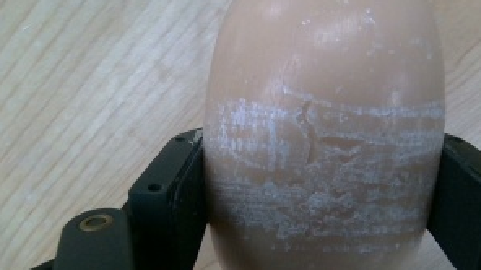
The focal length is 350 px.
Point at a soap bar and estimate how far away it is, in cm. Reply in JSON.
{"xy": [324, 119], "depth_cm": 6.3}
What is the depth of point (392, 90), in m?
0.062
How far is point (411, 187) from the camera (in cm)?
7.0
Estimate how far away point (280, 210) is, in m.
0.068
